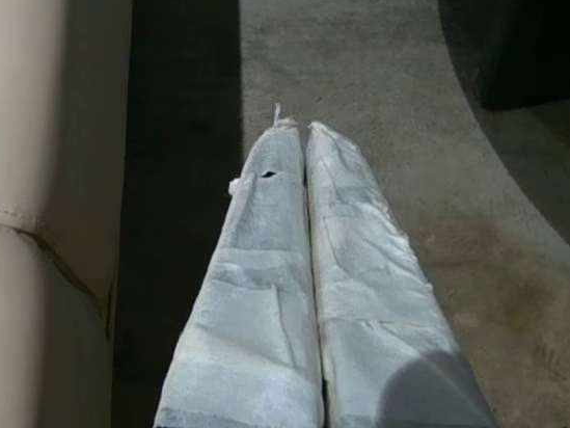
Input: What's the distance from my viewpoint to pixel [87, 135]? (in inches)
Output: About 16.9 in from the camera.
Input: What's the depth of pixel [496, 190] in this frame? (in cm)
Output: I'd say 81.3 cm.
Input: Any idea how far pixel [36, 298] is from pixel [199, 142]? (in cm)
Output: Roughly 51.4 cm in a straight line.
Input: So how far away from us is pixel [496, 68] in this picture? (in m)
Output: I'd estimate 0.761 m.
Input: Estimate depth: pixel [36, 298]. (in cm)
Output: The camera is 32.7 cm from pixel [36, 298].
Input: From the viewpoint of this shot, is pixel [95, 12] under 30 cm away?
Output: No.
